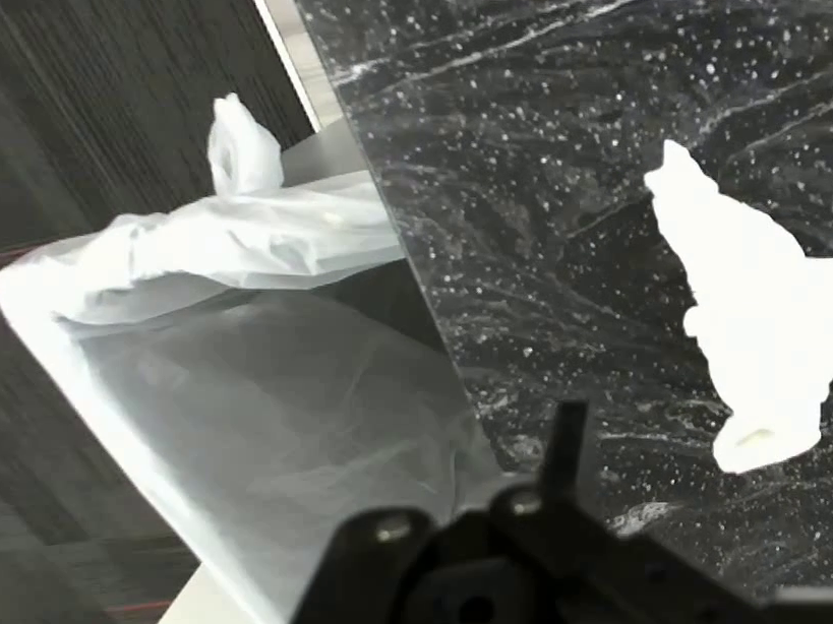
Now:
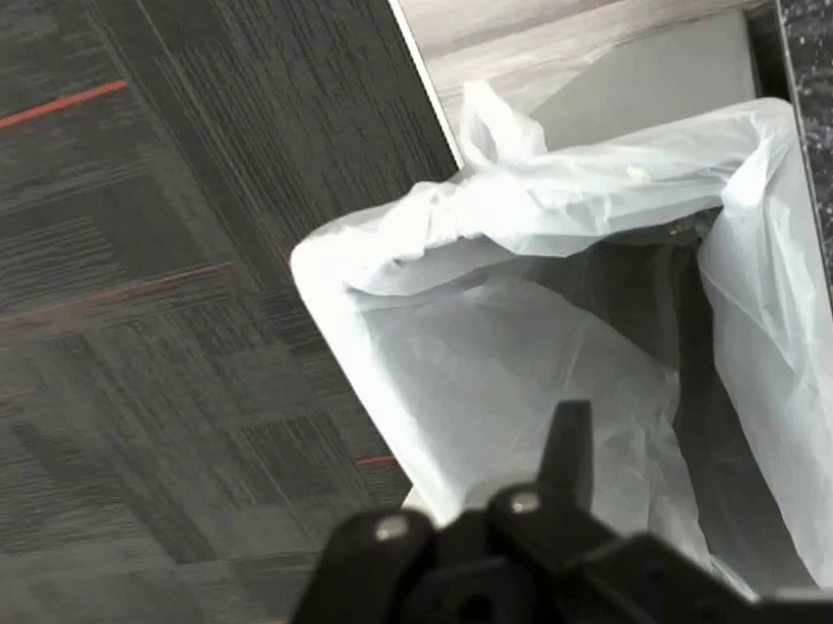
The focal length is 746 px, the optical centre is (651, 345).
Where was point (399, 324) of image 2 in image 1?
[132, 350]
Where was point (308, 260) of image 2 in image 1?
[10, 288]
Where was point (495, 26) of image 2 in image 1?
hidden
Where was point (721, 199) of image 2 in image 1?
hidden
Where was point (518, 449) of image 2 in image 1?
[280, 472]
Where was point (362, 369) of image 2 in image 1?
[85, 397]
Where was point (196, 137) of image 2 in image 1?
[39, 105]
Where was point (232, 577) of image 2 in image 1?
[103, 560]
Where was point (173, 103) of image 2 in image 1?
[11, 67]
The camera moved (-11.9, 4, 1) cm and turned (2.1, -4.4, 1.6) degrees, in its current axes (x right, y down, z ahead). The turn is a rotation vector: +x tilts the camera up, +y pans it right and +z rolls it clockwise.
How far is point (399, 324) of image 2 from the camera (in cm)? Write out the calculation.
Match in image 1: (132, 350)
Lens distortion: small
Without the rotation = (132, 350) rotated by (-2.1, 4.4, -1.6) degrees = (213, 390)
Disparity in x = 213 - 399 = -186 px
Pixels from centre = 213 - 651 = -438 px
Depth = (focal length · move right - pixels from centre · move ahead) / disparity = (746 · (-11.9) - (-438) · 1) / (-186) = (-8877.4 - (-438)) / (-186) = -8439.4 / (-186) = 45.4 cm
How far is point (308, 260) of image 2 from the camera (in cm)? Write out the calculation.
Match in image 1: (10, 288)
Lens distortion: small
Without the rotation = (10, 288) rotated by (-2.1, 4.4, -1.6) degrees = (104, 334)
Disparity in x = 104 - 308 = -204 px
Pixels from centre = 104 - 651 = -547 px
Depth = (focal length · move right - pixels from centre · move ahead) / disparity = (746 · (-11.9) - (-547) · 1) / (-204) = (-8877.4 - (-547)) / (-204) = -8330.4 / (-204) = 40.8 cm
